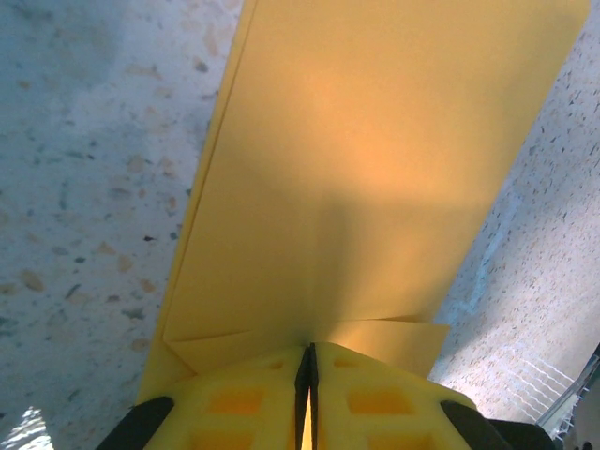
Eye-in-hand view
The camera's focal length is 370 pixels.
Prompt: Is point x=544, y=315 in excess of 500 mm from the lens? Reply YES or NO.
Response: NO

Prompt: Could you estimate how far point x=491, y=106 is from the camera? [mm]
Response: Estimated at 97 mm.

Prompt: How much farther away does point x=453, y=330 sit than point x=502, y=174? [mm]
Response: 31 mm.

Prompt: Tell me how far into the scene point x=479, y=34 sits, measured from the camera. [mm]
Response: It's about 82 mm away.

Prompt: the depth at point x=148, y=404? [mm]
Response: About 62 mm from the camera.

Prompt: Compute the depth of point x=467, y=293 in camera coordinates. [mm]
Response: Looks like 140 mm.

